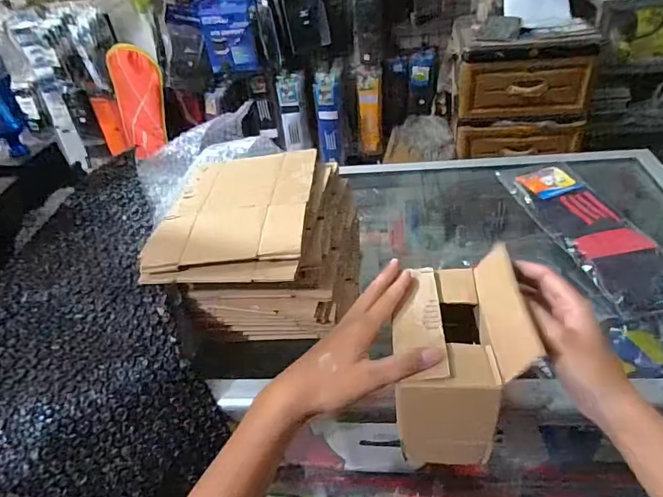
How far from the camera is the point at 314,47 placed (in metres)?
1.812

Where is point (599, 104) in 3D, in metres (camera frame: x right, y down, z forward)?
(1.068, -0.573, 1.801)

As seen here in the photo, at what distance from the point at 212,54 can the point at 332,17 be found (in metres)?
0.492

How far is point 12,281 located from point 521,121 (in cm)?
152.5

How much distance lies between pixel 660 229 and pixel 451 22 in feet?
4.692

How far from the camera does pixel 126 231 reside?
22.01 inches

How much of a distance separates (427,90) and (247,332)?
1.719 m

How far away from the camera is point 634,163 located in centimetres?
68.2

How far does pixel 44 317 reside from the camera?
1.635ft

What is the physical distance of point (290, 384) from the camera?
0.352 metres

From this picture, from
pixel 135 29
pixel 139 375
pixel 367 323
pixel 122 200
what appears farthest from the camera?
pixel 135 29

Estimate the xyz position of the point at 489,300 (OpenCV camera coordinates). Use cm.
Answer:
(13.5, 4.4, 38.5)

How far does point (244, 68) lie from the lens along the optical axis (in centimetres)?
180.2

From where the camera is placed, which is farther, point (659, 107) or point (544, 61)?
point (659, 107)

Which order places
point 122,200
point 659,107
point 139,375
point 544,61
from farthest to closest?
point 659,107
point 544,61
point 122,200
point 139,375

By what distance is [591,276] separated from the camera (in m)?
0.487

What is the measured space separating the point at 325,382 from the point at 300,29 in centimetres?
170.1

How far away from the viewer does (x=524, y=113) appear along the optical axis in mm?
1544

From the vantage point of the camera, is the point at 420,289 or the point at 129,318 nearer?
the point at 420,289

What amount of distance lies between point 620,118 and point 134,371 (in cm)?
201.3

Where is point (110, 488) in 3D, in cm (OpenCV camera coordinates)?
(-20.3, 22.2, 42.4)

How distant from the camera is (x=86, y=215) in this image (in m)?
0.590

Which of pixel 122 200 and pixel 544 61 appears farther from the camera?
pixel 544 61
